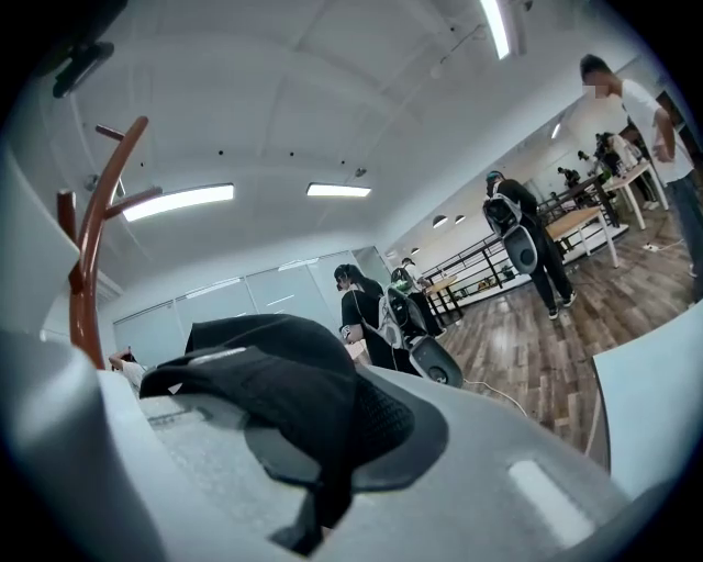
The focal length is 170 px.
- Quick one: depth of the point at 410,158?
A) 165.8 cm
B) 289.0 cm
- B
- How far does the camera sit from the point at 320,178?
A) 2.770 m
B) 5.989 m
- A
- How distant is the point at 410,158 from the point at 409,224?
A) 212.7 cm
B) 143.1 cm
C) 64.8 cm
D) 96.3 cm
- B
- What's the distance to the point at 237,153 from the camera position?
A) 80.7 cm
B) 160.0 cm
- B
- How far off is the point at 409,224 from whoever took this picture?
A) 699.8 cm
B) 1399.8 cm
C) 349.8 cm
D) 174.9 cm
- C
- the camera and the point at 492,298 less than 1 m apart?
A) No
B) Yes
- A
